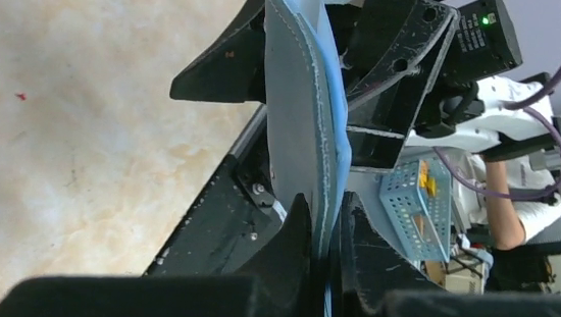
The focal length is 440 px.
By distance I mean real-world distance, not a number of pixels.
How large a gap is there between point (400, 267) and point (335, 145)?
3.6 cm

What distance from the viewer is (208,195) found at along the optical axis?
0.449 metres

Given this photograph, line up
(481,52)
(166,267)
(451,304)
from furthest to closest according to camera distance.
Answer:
(166,267) → (481,52) → (451,304)

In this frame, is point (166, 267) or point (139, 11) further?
point (139, 11)

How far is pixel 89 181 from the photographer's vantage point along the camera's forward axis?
34.2cm

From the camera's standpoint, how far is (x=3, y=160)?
0.966ft

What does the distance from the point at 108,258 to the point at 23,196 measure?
75 millimetres

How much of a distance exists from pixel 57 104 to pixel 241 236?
0.218 meters

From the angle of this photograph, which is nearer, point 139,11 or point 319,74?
point 319,74

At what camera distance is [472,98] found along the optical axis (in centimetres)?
36.4

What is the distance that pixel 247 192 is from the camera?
49.1 centimetres

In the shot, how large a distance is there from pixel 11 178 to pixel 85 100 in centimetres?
8.3

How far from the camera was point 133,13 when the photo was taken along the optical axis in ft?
1.346

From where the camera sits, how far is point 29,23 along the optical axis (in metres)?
0.325

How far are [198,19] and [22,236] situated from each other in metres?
0.289

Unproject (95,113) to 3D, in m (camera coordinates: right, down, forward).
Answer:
(-0.142, -0.035, 0.357)

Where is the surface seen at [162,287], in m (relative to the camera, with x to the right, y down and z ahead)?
(-0.009, 0.010, 0.037)

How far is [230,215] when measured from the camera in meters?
0.467

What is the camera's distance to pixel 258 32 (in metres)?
0.288

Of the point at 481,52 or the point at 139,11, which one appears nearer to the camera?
the point at 481,52

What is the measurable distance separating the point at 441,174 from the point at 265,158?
683 mm

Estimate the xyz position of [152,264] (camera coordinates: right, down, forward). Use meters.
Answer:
(-0.103, 0.086, 0.376)

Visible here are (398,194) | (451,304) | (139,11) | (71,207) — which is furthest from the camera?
(398,194)
